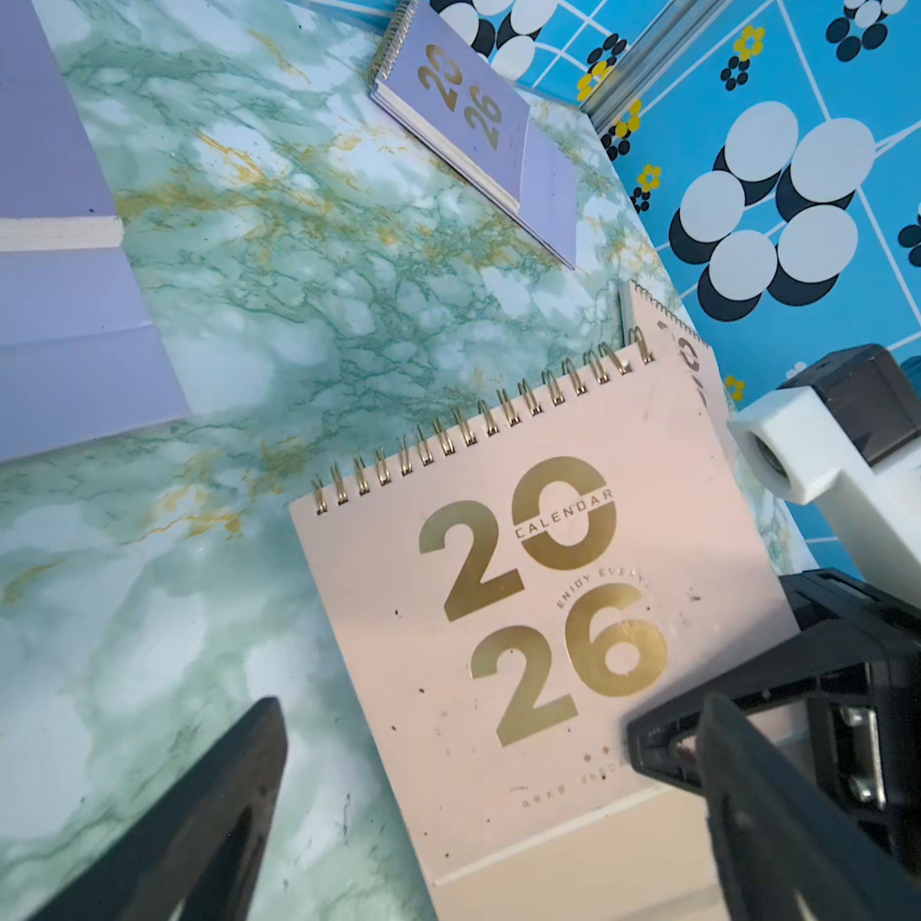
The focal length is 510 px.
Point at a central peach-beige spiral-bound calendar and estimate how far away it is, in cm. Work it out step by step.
Location: (542, 561)
Endpoints: (365, 715), (769, 567)
Size in the image = √((769 - 365)² + (715 - 567)²) = 430 px
Actual size ≈ 14.2 cm
Distance = focal length · actual size / size in the image = 510 · 14.2 / 430 = 16.8 cm
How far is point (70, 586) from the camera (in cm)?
17.1
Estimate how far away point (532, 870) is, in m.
0.173
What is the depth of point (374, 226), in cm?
32.6
